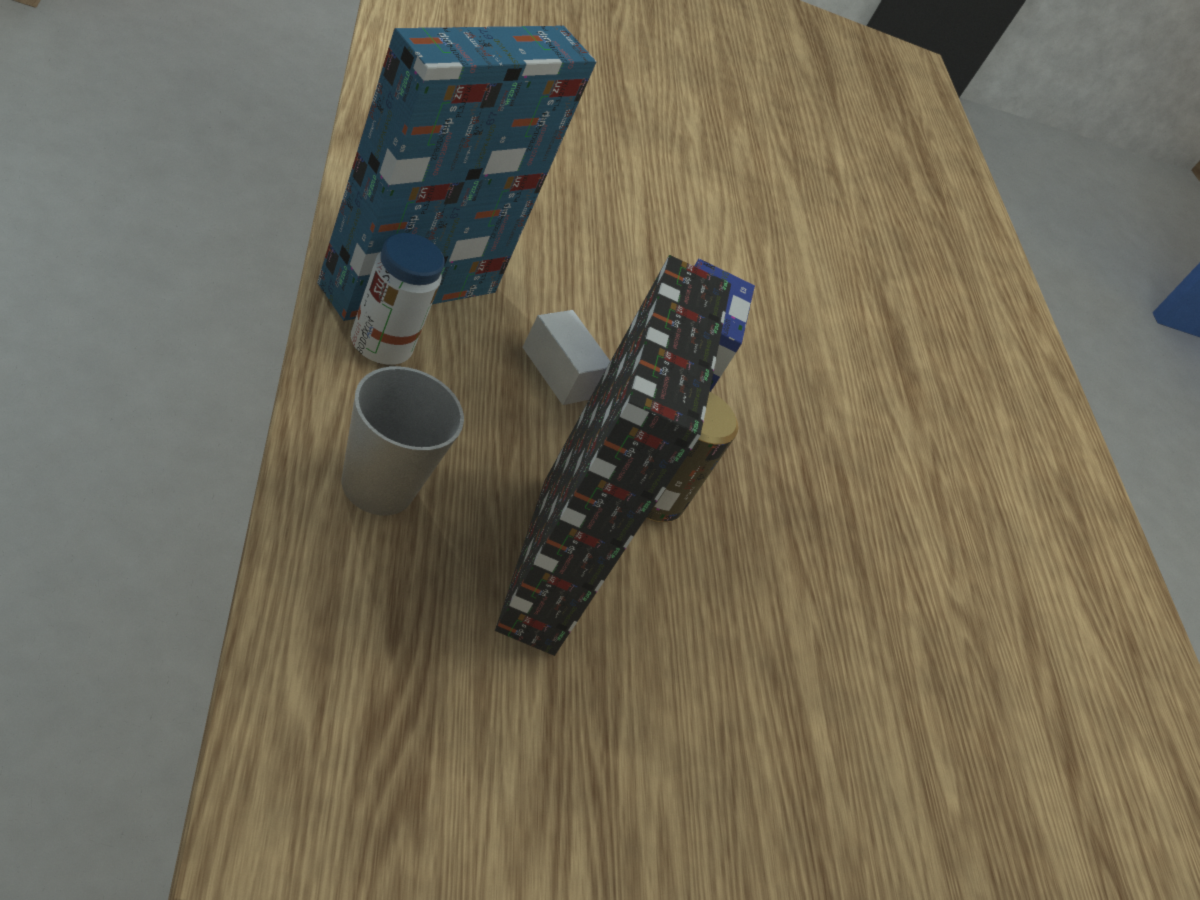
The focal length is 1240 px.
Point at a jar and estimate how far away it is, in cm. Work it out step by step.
Position in the image: (397, 298)
Edge pixels: (366, 288), (429, 309)
Size in the image = √((429 - 366)² + (309 - 288)²) = 66 px
Real size ≈ 5.8 cm
Depth = focal length · real size / size in the image = 1240 · 5.8 / 66 = 109.0 cm
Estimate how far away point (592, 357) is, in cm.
120.7
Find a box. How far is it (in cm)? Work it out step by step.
Position in the image: (566, 355)
Edge pixels: (541, 372), (592, 337)
Size in the image = √((592 - 541)² + (372 - 337)²) = 62 px
Real size ≈ 6.1 cm
Depth = focal length · real size / size in the image = 1240 · 6.1 / 62 = 122.0 cm
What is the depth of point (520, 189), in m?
1.179
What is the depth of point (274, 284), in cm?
218.9
